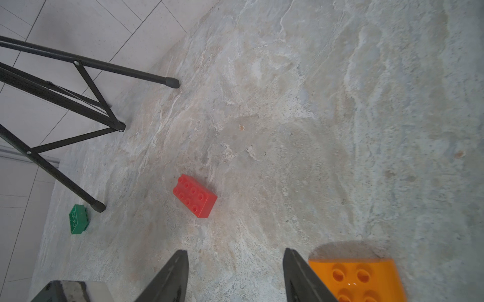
how far is the red rectangular eight-stud brick off the gripper centerline, left or right in millimeters?
54 mm left to line up with the red rectangular eight-stud brick.
I need the approach-axis distance from the fingertips to the red rectangular eight-stud brick. [millimeters]
121 mm forward.
